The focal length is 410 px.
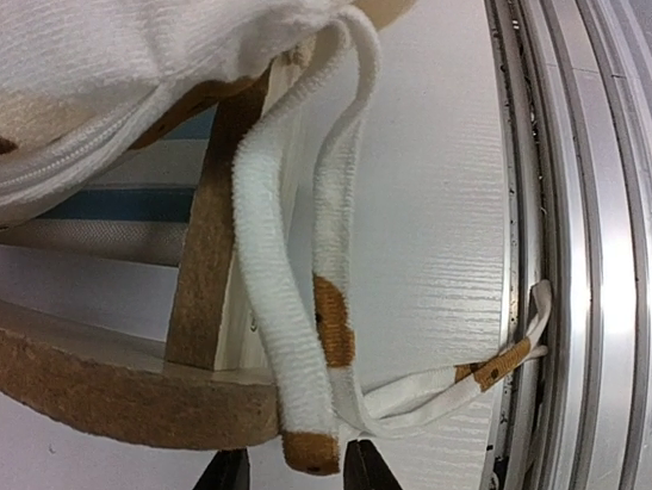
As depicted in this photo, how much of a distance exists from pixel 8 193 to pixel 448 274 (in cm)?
18.5

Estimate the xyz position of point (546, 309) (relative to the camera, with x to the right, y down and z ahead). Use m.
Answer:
(0.109, 0.031, 0.179)

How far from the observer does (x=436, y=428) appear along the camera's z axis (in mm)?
177

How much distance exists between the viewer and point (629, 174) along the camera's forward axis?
0.181m

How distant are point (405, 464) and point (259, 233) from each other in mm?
153

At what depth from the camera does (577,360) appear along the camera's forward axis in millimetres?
165

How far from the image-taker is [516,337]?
0.607ft

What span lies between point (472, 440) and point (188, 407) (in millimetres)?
162

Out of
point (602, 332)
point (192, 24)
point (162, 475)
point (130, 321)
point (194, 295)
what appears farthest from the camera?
point (130, 321)

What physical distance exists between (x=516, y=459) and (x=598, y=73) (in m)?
0.229

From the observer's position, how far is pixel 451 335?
0.189 metres

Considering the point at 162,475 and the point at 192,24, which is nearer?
the point at 192,24

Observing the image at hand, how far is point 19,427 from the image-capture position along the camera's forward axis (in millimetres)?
214

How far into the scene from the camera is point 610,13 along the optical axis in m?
0.209

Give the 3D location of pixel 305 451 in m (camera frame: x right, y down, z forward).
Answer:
(-0.004, 0.040, 0.071)

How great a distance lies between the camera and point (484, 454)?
0.169 metres

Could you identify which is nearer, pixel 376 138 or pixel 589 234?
pixel 589 234

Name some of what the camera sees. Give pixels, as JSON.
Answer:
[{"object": "cushion tie strap", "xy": [277, 270]}]
